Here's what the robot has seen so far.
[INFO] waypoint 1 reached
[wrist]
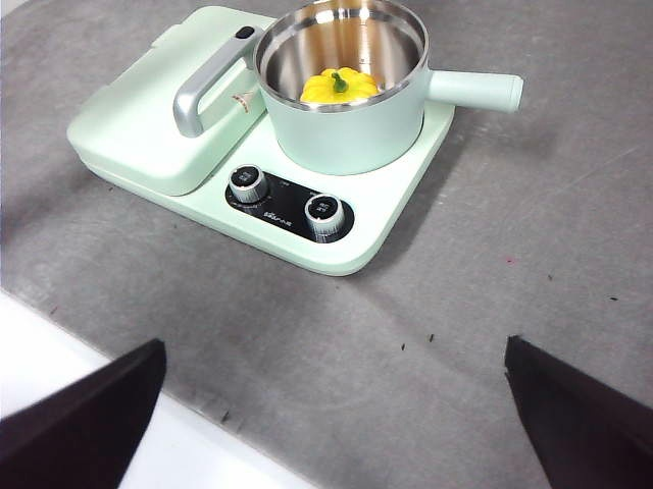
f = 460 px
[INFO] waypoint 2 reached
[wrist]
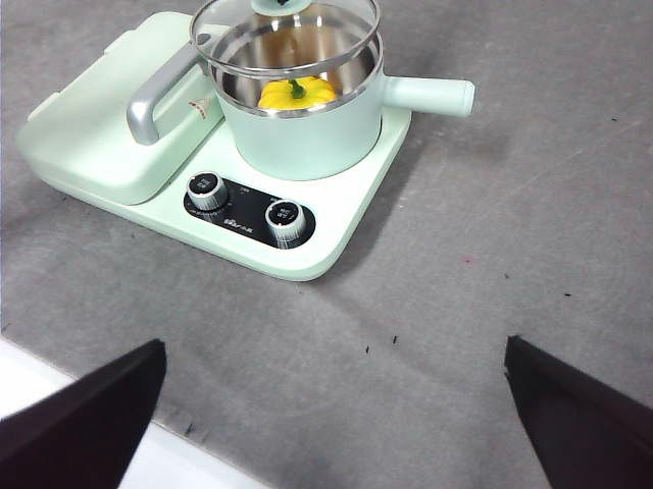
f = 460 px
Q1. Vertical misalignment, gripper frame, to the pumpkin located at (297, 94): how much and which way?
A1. Up 4.8cm

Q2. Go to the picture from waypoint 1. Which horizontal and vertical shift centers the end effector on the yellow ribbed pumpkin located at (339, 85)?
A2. Right 0.4cm; up 5.4cm

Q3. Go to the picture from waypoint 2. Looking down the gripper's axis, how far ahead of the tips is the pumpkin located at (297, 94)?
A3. 32.0cm

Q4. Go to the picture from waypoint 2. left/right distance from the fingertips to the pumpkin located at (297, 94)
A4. Left 3.3cm

